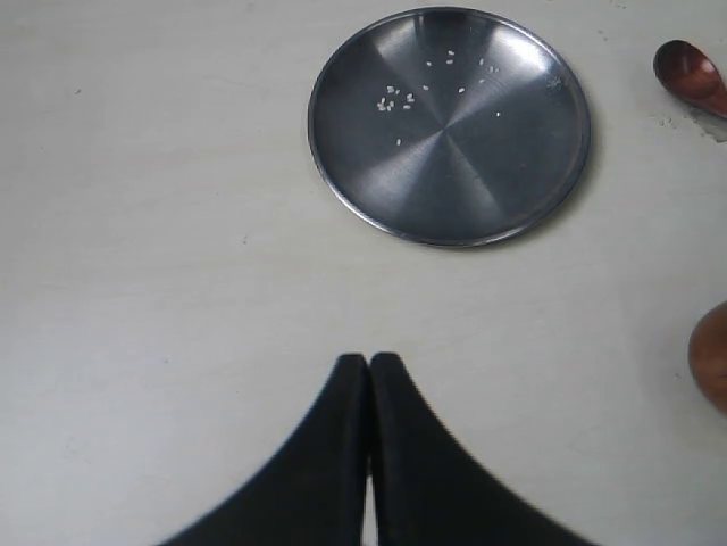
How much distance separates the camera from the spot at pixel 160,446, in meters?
0.334
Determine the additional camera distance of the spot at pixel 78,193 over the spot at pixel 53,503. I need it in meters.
0.074
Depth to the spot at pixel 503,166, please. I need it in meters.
0.403
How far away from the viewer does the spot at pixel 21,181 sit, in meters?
0.400
